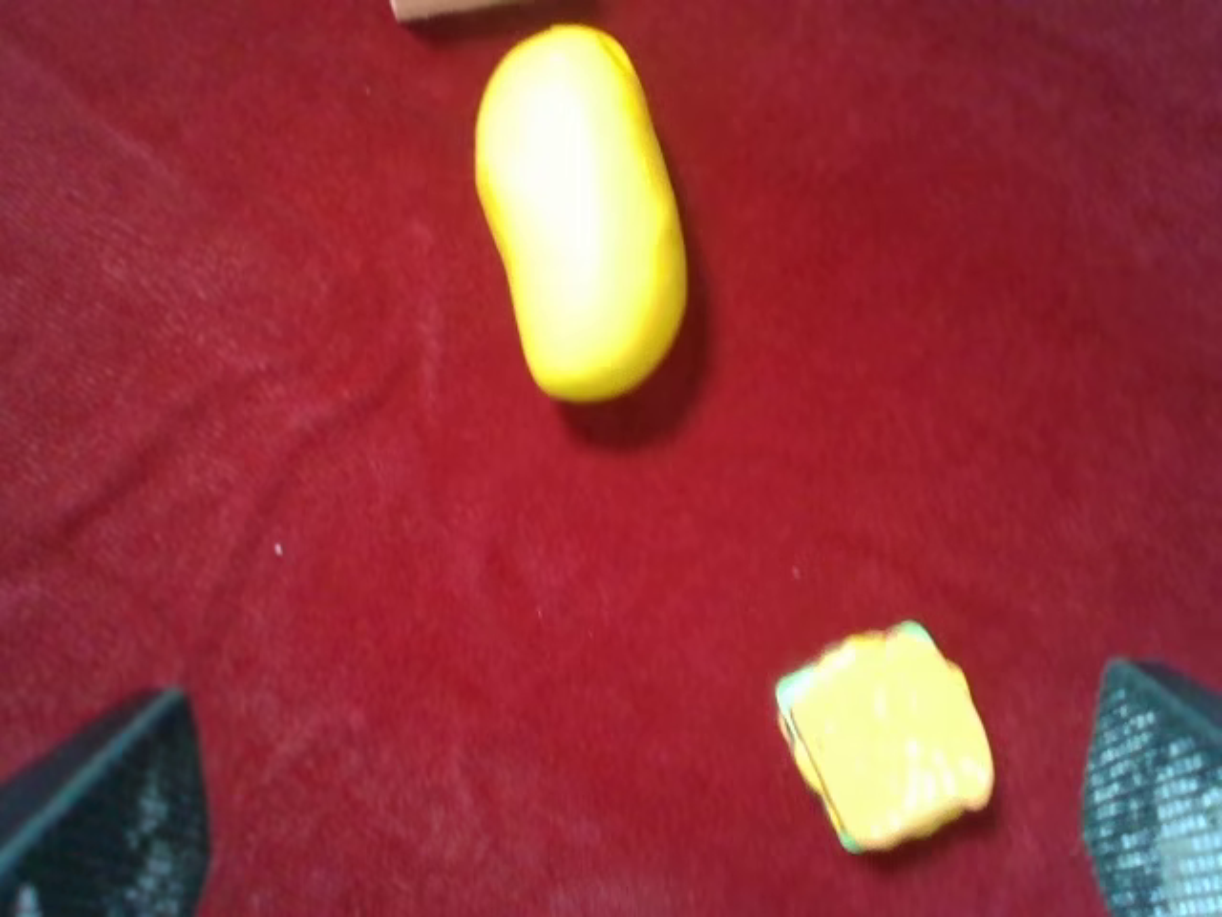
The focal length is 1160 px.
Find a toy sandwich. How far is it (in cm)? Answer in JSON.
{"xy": [881, 721], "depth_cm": 34.9}
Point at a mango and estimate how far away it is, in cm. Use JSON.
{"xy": [575, 190], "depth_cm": 35.1}
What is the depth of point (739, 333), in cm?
40.0
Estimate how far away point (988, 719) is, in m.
0.38
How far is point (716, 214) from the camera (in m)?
0.41
